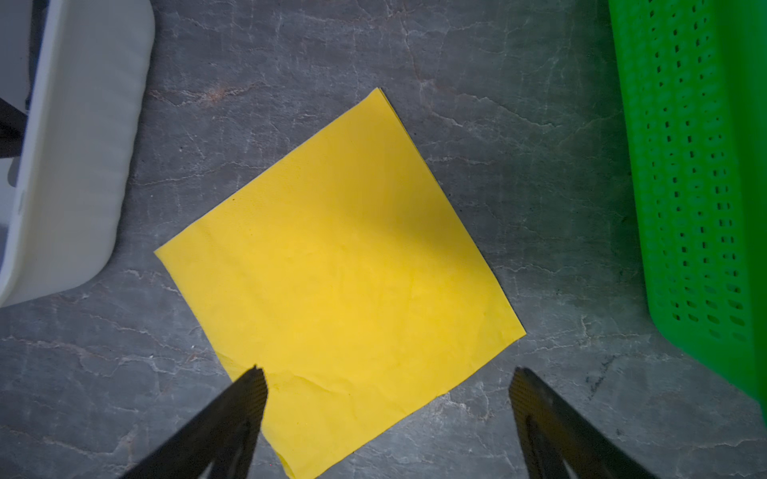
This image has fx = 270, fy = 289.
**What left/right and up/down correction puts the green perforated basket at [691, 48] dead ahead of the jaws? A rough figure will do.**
Right by 15 centimeters, up by 10 centimeters

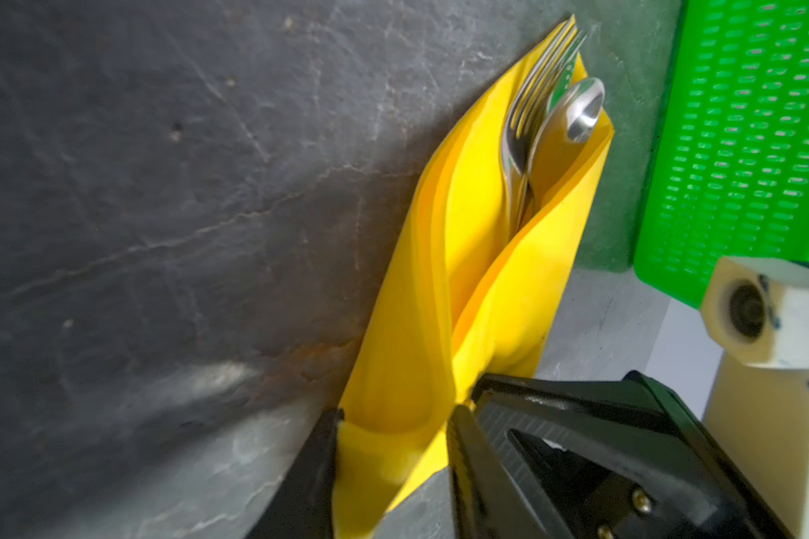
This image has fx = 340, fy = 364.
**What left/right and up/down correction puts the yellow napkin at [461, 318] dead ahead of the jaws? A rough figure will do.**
Right by 3 centimeters, up by 0 centimeters

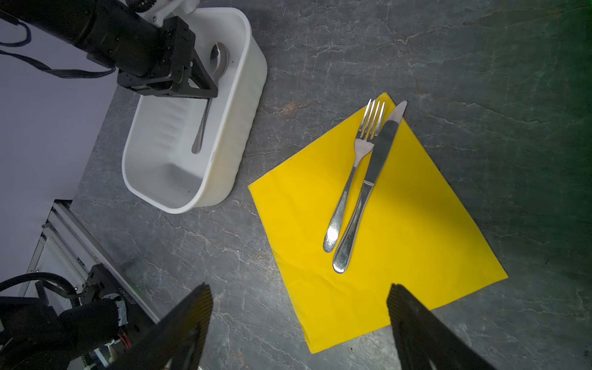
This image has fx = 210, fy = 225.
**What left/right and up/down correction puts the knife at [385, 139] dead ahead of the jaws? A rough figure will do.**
Right by 10 centimeters, up by 2 centimeters

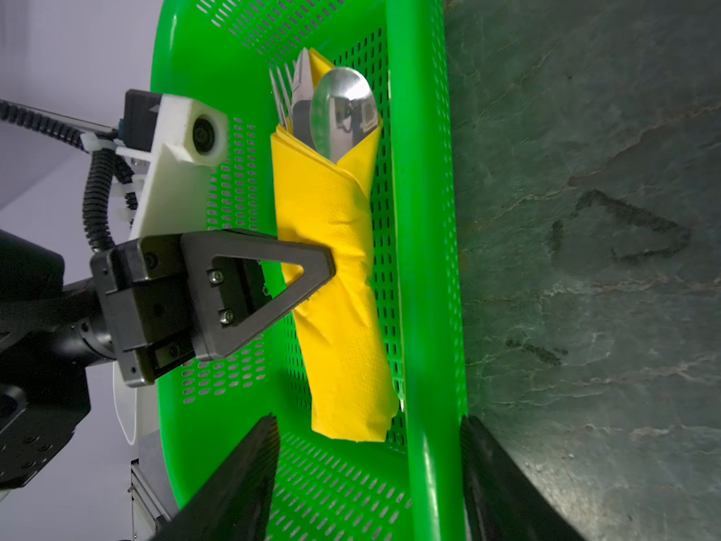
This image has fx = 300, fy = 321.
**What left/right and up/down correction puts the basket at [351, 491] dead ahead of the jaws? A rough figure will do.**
Left by 1 centimeter, down by 13 centimeters

